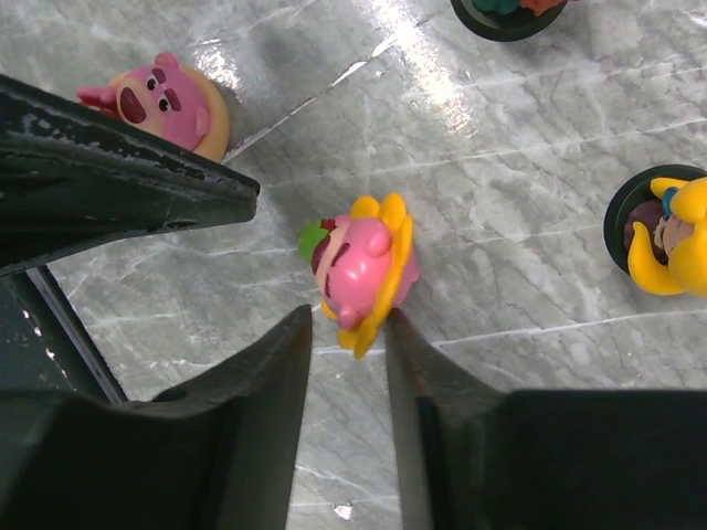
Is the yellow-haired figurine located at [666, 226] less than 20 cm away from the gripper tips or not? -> Yes.
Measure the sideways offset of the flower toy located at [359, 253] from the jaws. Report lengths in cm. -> right 0.5
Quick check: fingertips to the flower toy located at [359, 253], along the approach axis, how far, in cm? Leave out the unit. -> 0.8
